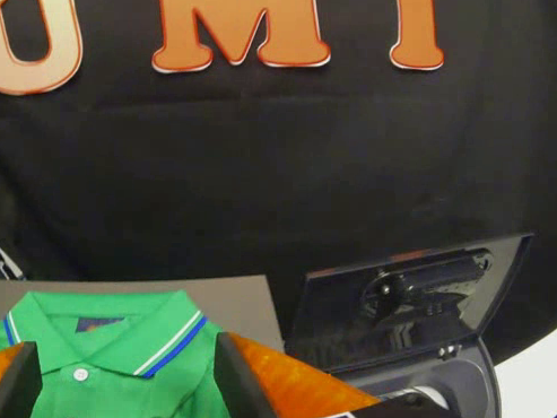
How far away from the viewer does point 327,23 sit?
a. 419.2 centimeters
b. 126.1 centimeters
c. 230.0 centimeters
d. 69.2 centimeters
d
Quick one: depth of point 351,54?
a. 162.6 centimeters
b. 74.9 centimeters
b
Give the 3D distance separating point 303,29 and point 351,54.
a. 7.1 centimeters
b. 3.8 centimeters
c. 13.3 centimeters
c
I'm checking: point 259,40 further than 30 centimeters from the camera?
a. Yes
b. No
a
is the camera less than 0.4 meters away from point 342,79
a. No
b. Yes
a
